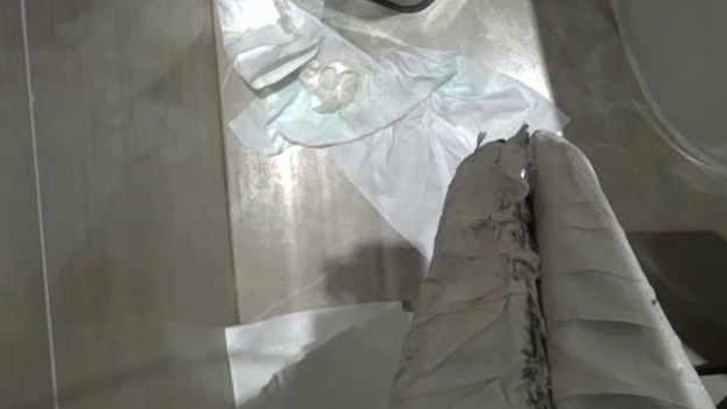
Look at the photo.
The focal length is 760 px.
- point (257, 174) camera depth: 65cm
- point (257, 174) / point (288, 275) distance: 9cm
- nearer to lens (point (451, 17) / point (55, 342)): point (55, 342)
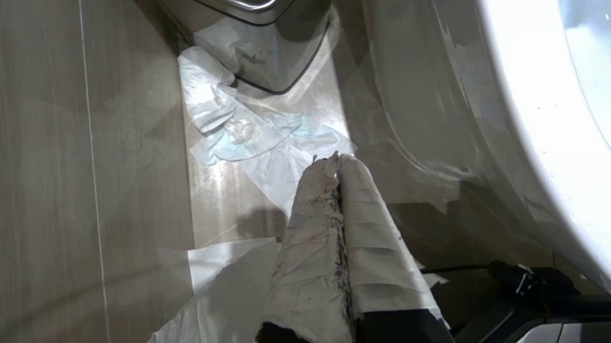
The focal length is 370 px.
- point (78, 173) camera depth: 34cm
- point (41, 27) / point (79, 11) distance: 7cm
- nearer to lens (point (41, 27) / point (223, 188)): point (41, 27)
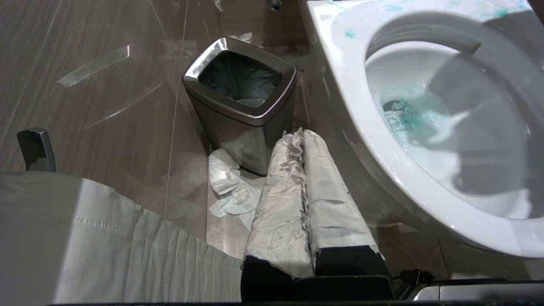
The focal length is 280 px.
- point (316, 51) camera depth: 50cm
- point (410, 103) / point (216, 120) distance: 44cm
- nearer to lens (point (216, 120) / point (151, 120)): point (151, 120)
